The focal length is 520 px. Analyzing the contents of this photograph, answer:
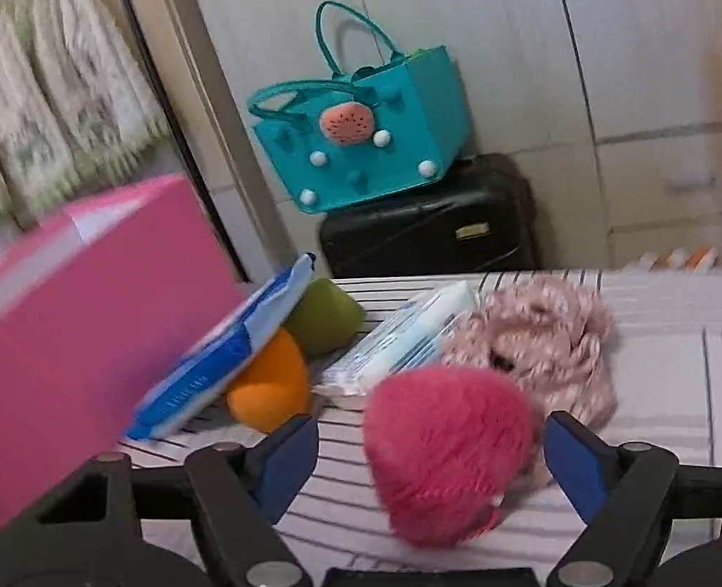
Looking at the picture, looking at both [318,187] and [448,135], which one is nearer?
[448,135]

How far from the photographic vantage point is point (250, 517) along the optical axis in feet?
0.236

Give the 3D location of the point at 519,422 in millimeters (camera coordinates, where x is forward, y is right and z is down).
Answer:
(160, 50, 41)

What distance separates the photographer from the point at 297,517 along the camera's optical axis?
20.7cm

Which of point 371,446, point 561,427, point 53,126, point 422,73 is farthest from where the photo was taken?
point 53,126

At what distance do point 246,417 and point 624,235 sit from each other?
0.936 m

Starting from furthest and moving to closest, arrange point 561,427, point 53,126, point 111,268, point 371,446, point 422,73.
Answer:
point 53,126 → point 422,73 → point 111,268 → point 371,446 → point 561,427

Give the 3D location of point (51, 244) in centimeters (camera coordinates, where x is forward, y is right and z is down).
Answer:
(44.5, -30.1, -4.8)

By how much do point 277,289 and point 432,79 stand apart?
67.5 centimetres

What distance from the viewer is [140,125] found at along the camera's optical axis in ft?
3.792

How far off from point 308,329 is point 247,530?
0.217 metres

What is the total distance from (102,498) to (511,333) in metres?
0.176

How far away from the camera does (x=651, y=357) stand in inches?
8.33

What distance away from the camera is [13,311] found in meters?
0.241

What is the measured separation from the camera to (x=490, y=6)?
0.810 metres

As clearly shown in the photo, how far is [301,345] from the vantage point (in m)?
0.288

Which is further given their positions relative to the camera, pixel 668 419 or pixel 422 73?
pixel 422 73

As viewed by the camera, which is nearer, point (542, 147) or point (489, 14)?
point (489, 14)

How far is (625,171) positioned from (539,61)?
0.872 feet

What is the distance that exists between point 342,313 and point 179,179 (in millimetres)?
156

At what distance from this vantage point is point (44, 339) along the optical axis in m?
0.258

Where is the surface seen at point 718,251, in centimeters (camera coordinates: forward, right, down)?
(87.6, 71.0, -9.1)

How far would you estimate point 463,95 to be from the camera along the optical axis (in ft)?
3.007
